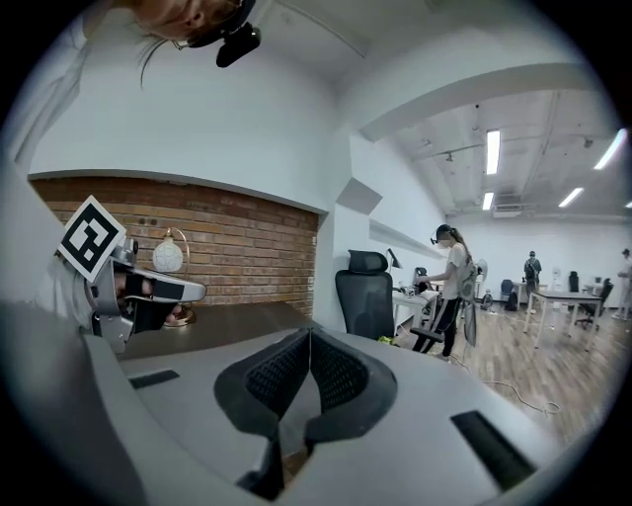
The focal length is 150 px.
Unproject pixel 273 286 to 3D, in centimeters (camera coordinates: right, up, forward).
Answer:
(-25.9, -19.9, 95.5)

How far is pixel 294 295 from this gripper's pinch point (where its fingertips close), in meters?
0.975

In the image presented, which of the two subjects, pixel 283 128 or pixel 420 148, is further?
pixel 420 148

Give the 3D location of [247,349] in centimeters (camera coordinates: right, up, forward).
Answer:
(-20.7, -29.8, 40.8)

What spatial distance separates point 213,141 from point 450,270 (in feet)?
6.740

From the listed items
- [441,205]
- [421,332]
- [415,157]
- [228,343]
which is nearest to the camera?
[228,343]

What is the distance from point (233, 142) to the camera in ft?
2.118

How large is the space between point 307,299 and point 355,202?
830mm

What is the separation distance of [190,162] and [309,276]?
1.023 meters

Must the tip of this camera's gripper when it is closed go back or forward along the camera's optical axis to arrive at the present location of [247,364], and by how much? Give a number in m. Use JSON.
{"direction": "back", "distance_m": 0.047}

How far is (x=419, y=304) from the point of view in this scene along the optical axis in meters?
1.083

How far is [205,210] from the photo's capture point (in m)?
0.714

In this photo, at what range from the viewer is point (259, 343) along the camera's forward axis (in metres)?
0.461

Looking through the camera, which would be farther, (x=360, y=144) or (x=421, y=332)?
(x=360, y=144)

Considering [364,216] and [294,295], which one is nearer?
[294,295]

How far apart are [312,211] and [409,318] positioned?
290.1cm

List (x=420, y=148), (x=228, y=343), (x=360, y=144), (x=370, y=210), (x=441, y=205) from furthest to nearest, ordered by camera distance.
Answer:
(x=441, y=205) → (x=420, y=148) → (x=370, y=210) → (x=360, y=144) → (x=228, y=343)

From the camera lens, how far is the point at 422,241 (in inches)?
90.08

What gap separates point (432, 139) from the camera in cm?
165.1

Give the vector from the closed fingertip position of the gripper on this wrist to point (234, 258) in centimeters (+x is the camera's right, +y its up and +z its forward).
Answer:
(-44.9, 3.8, 70.9)

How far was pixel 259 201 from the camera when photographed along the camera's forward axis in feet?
2.933

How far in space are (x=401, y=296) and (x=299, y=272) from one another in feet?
3.172

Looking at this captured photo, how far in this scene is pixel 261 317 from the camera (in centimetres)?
68.9

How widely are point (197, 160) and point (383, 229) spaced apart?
176.6 cm

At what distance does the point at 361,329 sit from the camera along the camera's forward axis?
0.855 metres

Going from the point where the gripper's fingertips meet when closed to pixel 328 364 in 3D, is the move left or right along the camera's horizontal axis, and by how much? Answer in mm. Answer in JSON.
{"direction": "right", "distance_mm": 17}

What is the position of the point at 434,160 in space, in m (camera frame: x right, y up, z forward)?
(2.369, 1.858, 2.122)
